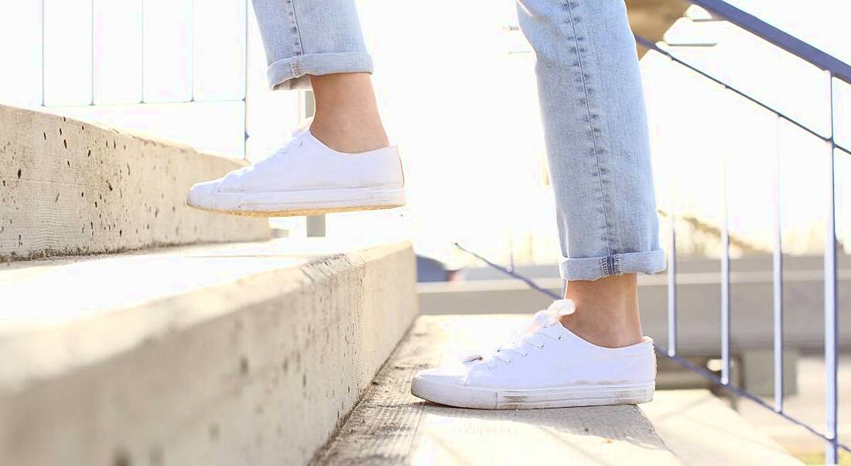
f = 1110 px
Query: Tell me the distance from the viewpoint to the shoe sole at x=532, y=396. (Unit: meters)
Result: about 1.33 meters
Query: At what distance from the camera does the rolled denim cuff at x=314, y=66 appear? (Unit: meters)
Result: about 1.36 meters
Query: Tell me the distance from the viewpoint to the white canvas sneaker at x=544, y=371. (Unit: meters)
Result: about 1.33 meters
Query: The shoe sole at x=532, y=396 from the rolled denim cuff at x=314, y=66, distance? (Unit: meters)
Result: about 0.48 meters
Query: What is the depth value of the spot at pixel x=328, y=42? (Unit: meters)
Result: about 1.36 meters
